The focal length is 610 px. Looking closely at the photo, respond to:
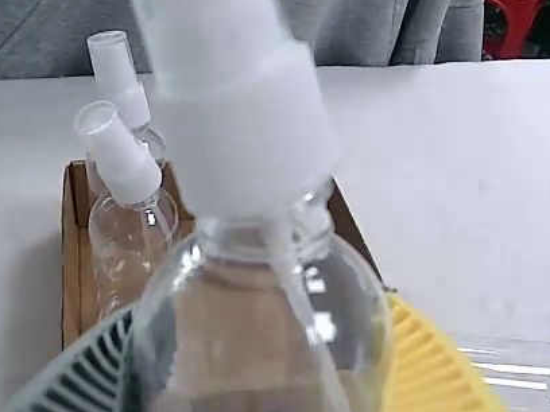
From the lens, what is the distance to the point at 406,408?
0.292 ft

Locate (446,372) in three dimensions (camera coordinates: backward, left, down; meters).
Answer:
(-0.095, -0.026, 0.025)

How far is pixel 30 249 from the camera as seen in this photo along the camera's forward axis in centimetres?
36.3

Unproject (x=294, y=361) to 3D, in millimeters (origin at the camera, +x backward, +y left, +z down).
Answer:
(-91, -3, 23)

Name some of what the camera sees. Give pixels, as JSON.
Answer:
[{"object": "clear held bottle", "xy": [255, 368]}]

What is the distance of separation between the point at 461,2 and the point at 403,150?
22.2 cm

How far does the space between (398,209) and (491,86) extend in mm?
196

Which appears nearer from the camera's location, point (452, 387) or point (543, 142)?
point (452, 387)

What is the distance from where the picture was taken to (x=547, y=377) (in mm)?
326

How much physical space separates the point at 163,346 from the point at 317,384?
0.083ft

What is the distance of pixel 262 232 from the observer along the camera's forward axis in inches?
3.37

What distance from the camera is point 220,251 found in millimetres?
89

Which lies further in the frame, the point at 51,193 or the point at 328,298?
the point at 51,193

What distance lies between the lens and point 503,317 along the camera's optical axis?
0.351 m

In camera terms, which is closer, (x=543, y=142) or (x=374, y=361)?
(x=374, y=361)

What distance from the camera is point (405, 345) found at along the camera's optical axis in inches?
3.96

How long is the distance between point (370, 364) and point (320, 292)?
0.56 inches

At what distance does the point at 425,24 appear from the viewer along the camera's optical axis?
58.4 cm
